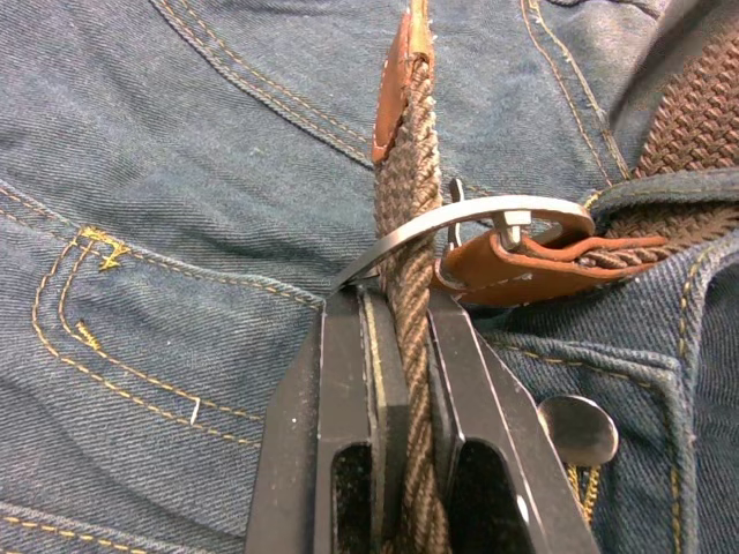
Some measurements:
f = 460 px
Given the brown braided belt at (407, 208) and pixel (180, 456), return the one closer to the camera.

brown braided belt at (407, 208)

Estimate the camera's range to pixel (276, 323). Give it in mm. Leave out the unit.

115

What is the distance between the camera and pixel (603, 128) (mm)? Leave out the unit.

162

